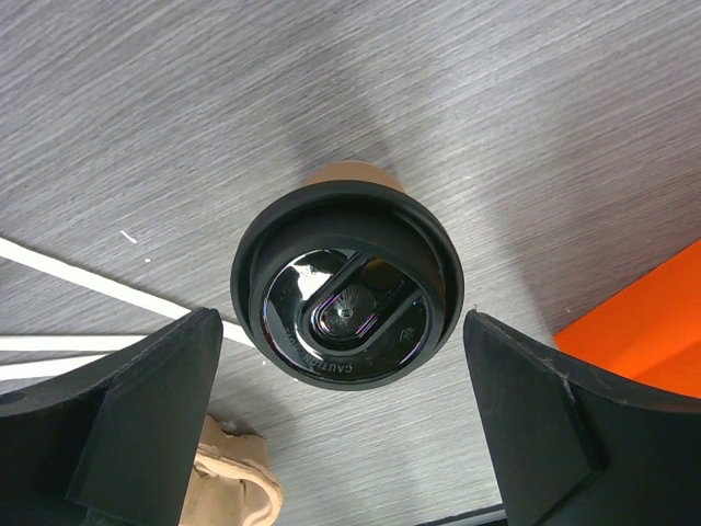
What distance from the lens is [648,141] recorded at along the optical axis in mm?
223

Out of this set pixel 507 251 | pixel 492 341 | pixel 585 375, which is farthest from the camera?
pixel 507 251

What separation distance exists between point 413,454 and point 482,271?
0.17 m

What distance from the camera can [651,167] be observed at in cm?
22.9

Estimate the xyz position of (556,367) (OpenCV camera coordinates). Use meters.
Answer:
(0.044, 0.022, 0.091)

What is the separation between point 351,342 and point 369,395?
167 mm

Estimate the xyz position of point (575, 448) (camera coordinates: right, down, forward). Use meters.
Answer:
(0.041, 0.033, 0.077)

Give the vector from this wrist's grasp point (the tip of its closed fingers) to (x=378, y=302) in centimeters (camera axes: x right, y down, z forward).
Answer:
(1.3, -0.5, 0.0)

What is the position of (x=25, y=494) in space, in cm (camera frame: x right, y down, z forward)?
(-4.7, 3.3, 6.1)

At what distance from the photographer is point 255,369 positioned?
0.30 meters

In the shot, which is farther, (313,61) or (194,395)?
(313,61)

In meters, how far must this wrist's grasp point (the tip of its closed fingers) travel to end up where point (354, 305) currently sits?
0.006

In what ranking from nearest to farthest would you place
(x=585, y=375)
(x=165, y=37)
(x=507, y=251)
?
1. (x=585, y=375)
2. (x=165, y=37)
3. (x=507, y=251)

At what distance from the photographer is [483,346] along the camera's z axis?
0.13 metres

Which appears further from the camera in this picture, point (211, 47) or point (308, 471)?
point (308, 471)

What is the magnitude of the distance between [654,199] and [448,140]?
12.2 centimetres

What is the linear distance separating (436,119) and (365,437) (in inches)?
9.34

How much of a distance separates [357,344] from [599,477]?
94 mm

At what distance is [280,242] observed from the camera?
139mm

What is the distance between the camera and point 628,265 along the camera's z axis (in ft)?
0.84

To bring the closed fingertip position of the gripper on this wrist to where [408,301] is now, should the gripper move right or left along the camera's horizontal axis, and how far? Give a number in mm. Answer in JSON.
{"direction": "right", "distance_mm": 22}

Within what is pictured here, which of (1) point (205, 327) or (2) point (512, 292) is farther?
(2) point (512, 292)

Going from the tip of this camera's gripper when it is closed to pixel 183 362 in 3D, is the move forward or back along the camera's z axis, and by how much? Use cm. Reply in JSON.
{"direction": "back", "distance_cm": 3.5}

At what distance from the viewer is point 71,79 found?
0.21m

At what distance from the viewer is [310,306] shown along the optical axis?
14.9 cm

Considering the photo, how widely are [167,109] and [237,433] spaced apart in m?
0.24

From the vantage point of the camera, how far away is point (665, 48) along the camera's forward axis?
0.665ft
